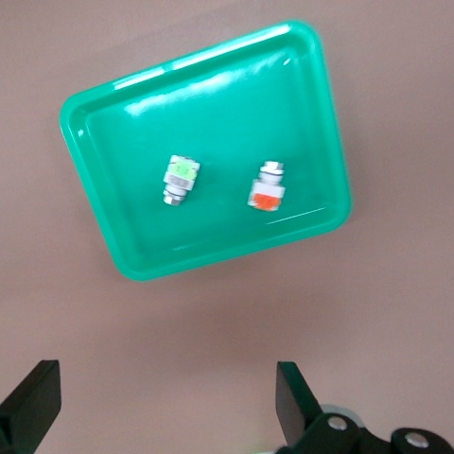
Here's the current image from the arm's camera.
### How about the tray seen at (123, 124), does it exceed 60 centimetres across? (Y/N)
N

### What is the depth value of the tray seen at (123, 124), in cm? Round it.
Around 48 centimetres

